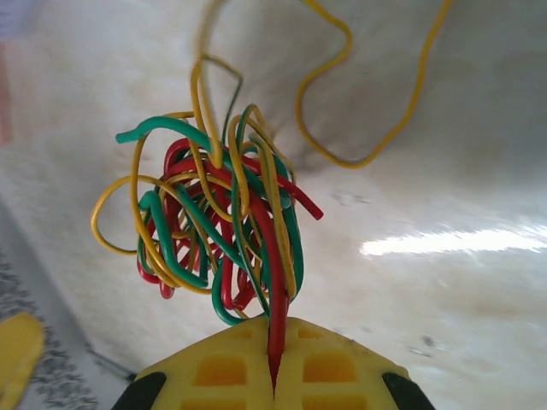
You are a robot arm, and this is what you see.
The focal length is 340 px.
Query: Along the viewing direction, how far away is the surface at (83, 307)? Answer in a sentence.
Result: The camera's distance to the surface at (83, 307) comes out to 21.5 inches.
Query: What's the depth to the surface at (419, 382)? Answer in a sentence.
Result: Looking through the camera, the surface at (419, 382) is about 6.1 inches away.
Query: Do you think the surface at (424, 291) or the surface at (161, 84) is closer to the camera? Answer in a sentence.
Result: When the surface at (424, 291) and the surface at (161, 84) are compared by distance to the camera, the closer is the surface at (424, 291).
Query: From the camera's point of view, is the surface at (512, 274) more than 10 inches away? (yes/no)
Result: no
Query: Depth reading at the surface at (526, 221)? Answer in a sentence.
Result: In camera coordinates, the surface at (526, 221) has a depth of 3.9 inches.
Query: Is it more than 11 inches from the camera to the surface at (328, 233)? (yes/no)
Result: no
